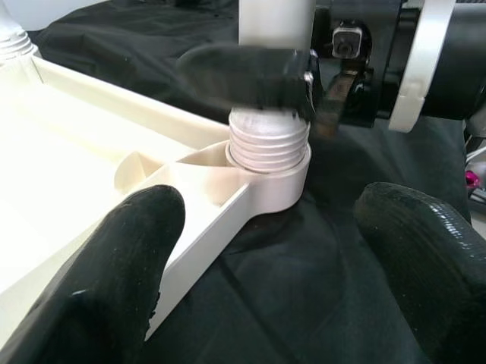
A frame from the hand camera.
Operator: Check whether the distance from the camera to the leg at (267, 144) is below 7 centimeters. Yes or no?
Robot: no
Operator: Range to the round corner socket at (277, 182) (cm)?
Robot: roughly 19 centimeters
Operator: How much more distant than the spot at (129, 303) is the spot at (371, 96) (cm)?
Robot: roughly 7 centimeters
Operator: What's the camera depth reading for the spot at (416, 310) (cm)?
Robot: roughly 7 centimeters
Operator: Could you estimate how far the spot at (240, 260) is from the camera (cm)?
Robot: roughly 20 centimeters
